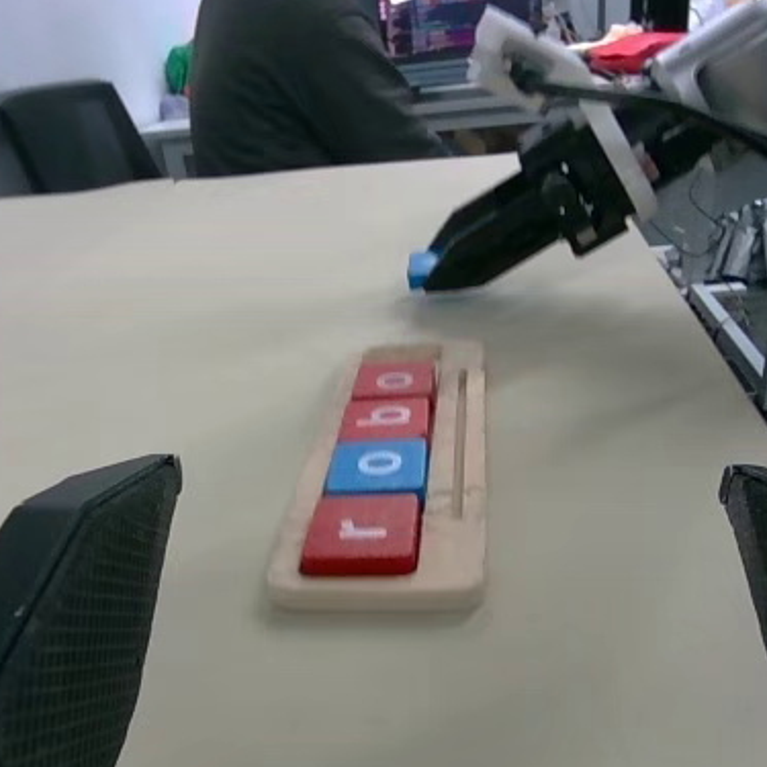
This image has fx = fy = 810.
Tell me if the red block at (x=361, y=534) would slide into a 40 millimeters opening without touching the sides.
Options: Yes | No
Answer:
Yes
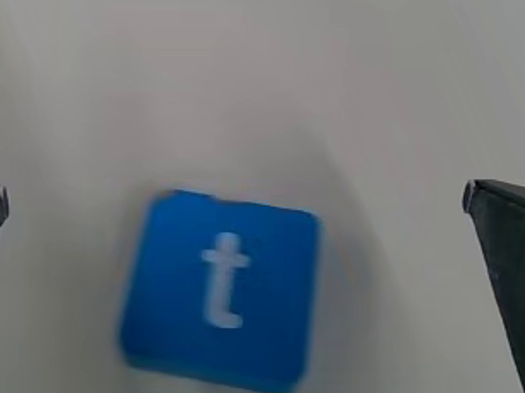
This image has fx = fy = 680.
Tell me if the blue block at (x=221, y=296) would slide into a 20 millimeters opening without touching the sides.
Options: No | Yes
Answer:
No
